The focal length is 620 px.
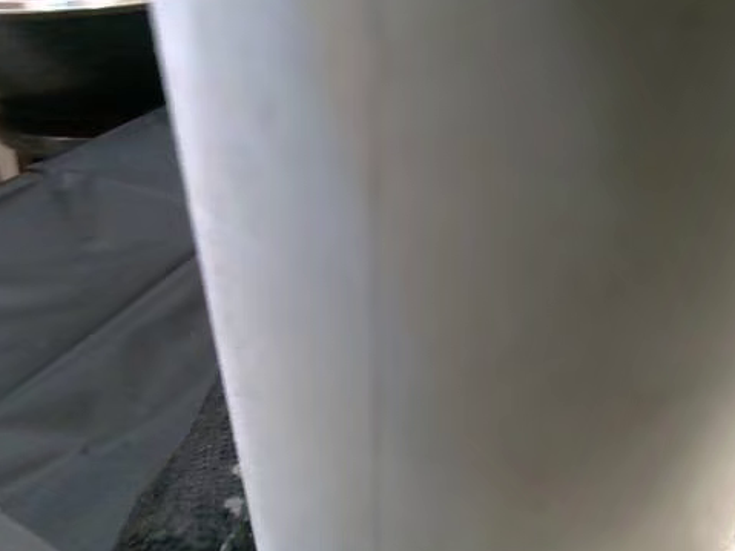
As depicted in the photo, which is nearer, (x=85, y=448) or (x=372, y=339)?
(x=372, y=339)

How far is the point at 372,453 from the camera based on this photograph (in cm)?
5.4

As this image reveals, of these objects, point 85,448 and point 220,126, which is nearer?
point 220,126

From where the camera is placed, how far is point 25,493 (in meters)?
0.193

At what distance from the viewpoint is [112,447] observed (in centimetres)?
20.9

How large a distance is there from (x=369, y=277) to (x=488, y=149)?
1.3 centimetres

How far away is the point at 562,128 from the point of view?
0.040 m

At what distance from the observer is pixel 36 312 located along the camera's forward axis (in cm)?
26.4

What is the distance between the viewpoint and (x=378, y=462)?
0.054 meters

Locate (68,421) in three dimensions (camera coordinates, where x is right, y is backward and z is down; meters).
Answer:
(-0.107, -0.218, 0.052)

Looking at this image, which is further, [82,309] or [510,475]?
[82,309]

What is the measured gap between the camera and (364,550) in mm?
59

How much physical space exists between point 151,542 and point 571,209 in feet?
0.166

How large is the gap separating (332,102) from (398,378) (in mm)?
22

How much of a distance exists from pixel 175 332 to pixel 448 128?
234 mm

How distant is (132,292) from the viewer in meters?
0.277

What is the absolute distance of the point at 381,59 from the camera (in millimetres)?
40

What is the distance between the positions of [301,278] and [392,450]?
0.017 metres

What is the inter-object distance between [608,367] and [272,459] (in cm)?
3.2

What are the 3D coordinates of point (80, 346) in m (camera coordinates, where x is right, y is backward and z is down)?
(-0.116, -0.248, 0.029)

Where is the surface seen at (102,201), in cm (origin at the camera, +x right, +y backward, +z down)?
(-14.6, -34.2, -4.0)
